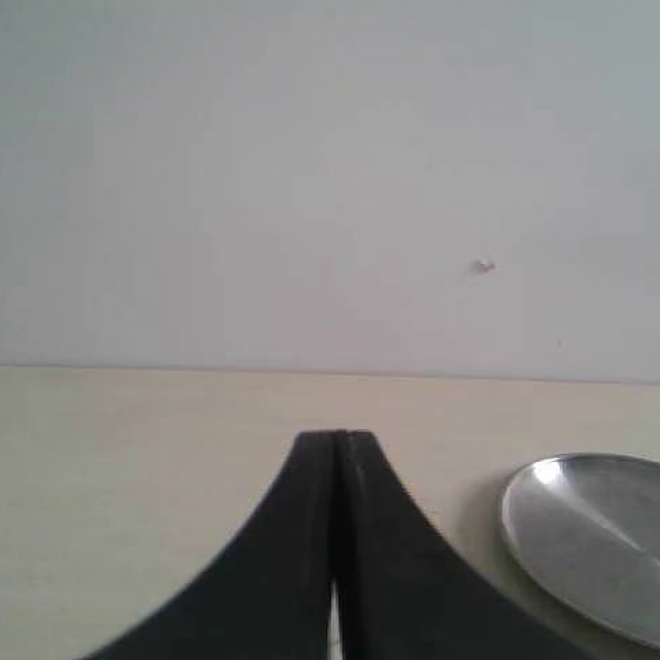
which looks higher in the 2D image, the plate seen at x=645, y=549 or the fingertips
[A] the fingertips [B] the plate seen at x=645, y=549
[A] the fingertips
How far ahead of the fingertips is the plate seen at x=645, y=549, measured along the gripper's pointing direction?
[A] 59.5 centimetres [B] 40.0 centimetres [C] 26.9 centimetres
[C] 26.9 centimetres
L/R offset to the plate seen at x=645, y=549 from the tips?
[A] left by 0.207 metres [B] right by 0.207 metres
[B] right by 0.207 metres
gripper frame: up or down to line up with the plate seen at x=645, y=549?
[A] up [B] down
[B] down
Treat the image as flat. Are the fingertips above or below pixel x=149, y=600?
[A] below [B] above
[B] above
